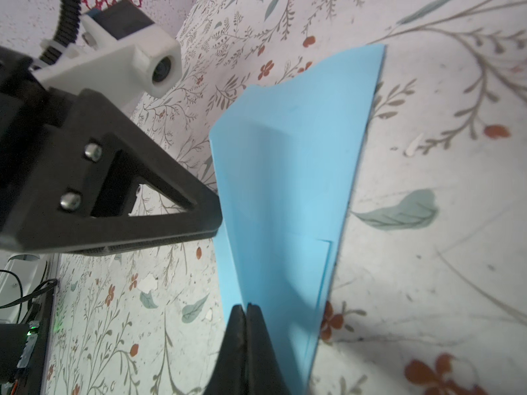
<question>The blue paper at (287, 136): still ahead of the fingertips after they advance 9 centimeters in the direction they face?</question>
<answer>no</answer>
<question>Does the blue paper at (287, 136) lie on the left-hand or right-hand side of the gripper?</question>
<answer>right</answer>
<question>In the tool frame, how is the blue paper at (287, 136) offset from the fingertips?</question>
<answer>right: 2.6 centimeters / up: 5.5 centimeters / forward: 7.3 centimeters</answer>
